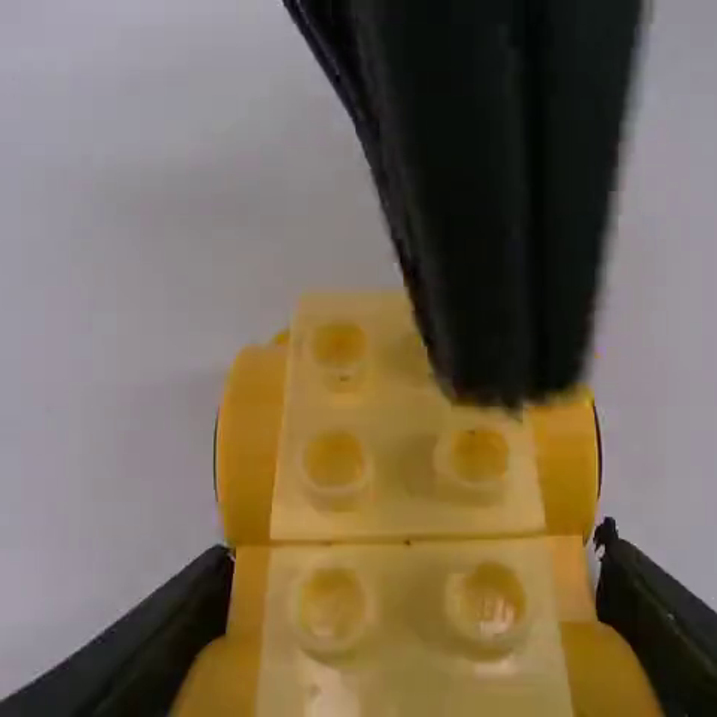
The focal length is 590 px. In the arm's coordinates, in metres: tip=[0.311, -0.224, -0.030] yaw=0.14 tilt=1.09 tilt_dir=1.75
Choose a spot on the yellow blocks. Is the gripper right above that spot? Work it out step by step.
Yellow blocks: at (401, 501)
Spot straight below the gripper: (419, 575)
Gap right in the picture ≈ 0.001 m
Gap up in the picture ≈ -0.003 m
Picture right, in the arm's axes = (cos(yaw), sin(yaw)) = (cos(0.14), sin(0.14)) = (0.990, 0.140)
Picture up, in the arm's axes = (-sin(yaw), cos(yaw)) = (-0.140, 0.990)
Move = gap right × picture right + gap up × picture up = 0.001 × (0.990, 0.140) + (-0.003) × (-0.140, 0.990) = (0.001, -0.003) m
New position = tip + move = (0.311, -0.224) + (0.001, -0.003) = (0.312, -0.227) m
Distance to move = √(0.001² + (-0.003)²) = 0.003 m
Lined up (within 0.02 m)? 0.003 < 0.02, so yes
